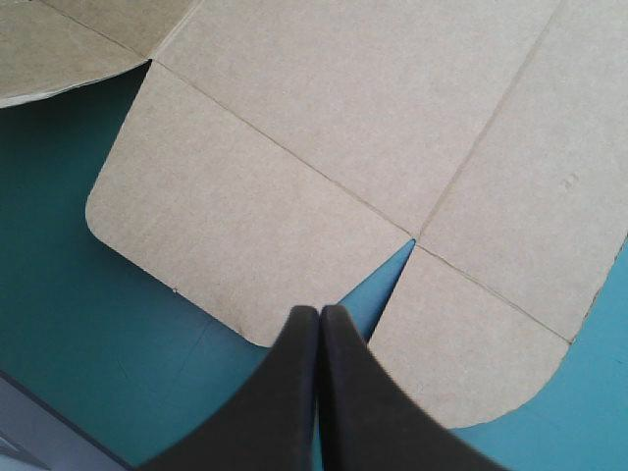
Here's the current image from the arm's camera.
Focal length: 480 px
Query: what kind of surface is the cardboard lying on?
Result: a flat teal surface
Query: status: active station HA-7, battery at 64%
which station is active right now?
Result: HA-7
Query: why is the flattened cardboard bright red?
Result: it's not red, the cardboard is plain brown.
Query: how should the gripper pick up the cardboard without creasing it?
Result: pinch a flap edge gently and lift slowly
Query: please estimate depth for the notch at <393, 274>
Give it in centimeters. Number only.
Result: 25.5
